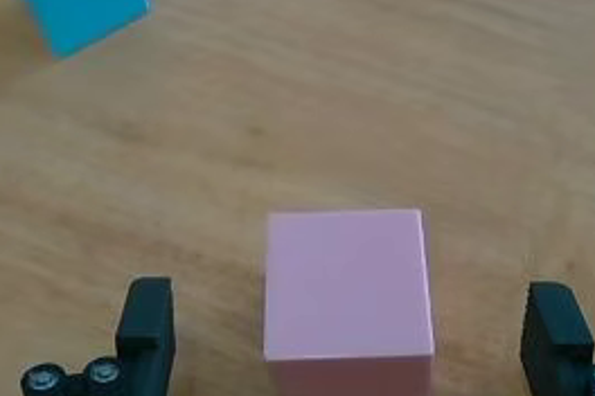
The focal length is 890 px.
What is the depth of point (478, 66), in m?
0.231
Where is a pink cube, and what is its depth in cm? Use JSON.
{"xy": [345, 275], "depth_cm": 16.1}
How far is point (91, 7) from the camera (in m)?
0.241
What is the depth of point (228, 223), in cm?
20.8
